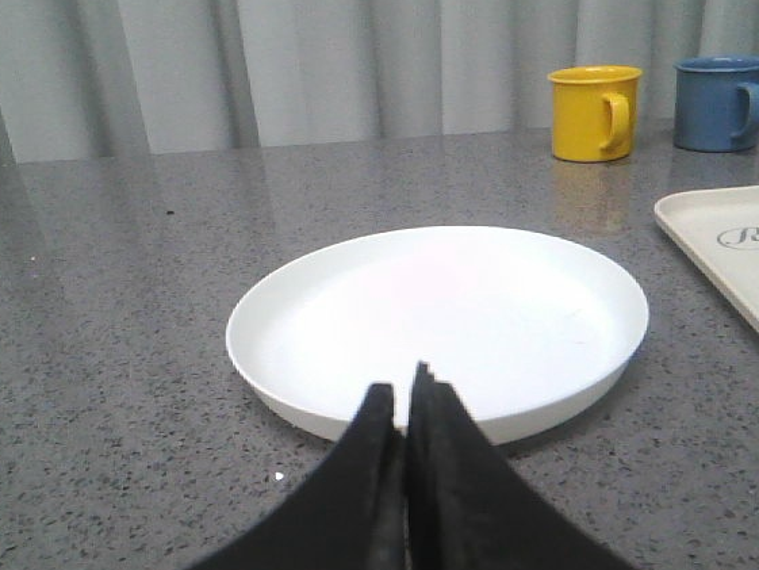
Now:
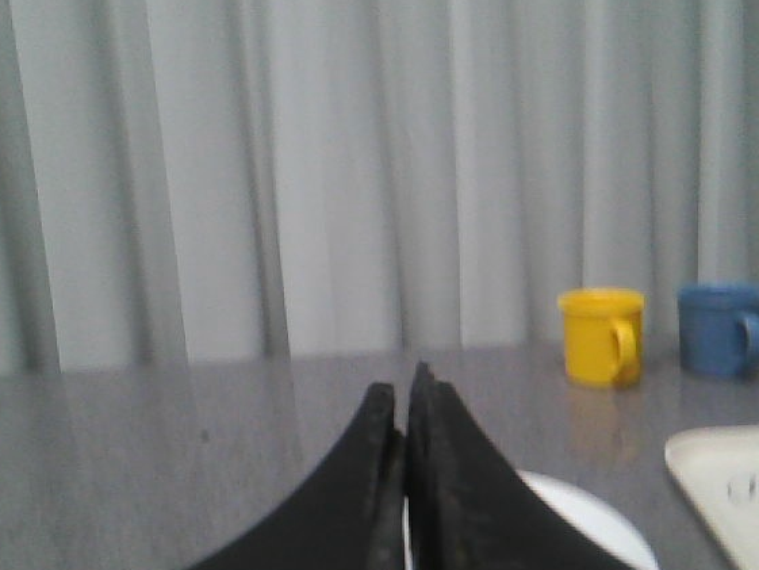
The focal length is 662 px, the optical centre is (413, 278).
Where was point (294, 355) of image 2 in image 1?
[263, 143]
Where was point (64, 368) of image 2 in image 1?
[18, 160]
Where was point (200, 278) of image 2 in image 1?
[154, 55]
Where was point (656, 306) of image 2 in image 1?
[652, 90]
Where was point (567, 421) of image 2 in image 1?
[553, 192]
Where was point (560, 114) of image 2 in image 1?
out of view
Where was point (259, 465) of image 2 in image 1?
[229, 233]
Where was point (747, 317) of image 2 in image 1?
[750, 87]
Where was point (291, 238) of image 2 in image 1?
[253, 9]
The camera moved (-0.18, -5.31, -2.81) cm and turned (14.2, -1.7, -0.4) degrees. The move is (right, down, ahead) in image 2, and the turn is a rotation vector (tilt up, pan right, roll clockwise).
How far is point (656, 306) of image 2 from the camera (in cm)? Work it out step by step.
Same point in image 1: (652, 90)
Lens distortion: small
Corrected for the turn = (652, 90) rotated by (-14.2, 1.7, 0.4) degrees = (666, 259)
Disparity in y = 259 − 306 = -47 px
Pixels from centre = 259 − 278 = -19 px
Depth = (focal length × move down − pixels from centre × move ahead) / disparity = (662 × (-5.31) − (-19) × (-2.81)) / (-47) = (-3515.22 − 53.39) / (-47) = -3568.61 / (-47) = 75.9 cm
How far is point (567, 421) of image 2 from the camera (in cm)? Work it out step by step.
Same point in image 1: (553, 192)
Lens distortion: small
Corrected for the turn = (553, 192) rotated by (-14.2, 1.7, 0.4) degrees = (574, 358)
Disparity in y = 358 − 421 = -63 px
Pixels from centre = 358 − 278 = 80 px
Depth = (focal length × move down − pixels from centre × move ahead) / disparity = (662 × (-5.31) − 80 × (-2.81)) / (-63) = (-3515.22 − (-224.8)) / (-63) = -3290.42 / (-63) = 52.2 cm
